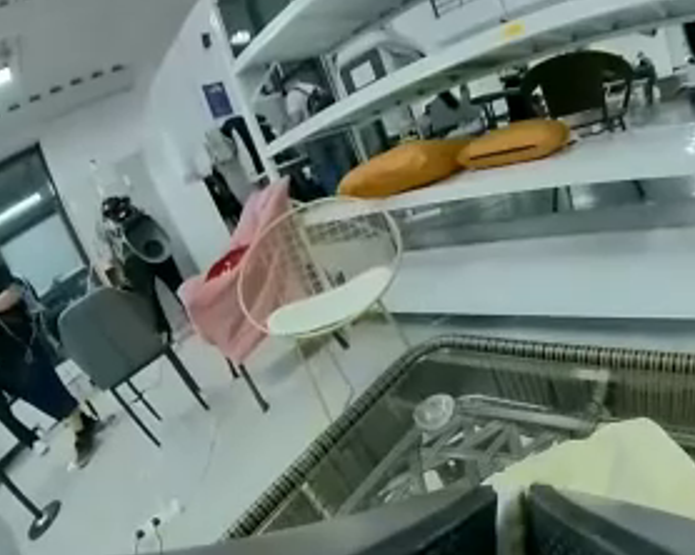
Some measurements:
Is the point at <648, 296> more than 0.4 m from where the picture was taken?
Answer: Yes.
